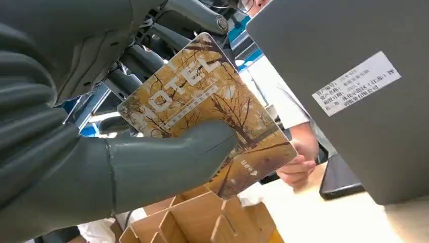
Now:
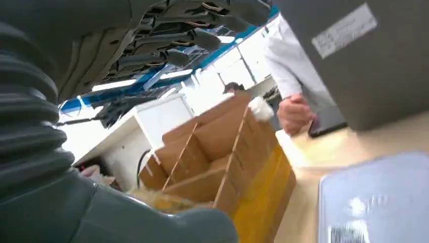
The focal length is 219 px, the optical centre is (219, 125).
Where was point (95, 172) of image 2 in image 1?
hidden
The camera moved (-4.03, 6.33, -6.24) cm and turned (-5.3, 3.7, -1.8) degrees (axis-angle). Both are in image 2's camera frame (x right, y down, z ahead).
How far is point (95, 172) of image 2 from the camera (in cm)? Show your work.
Match in image 1: hidden, so can't triangulate
Depth by eye ≈ 99.2 cm
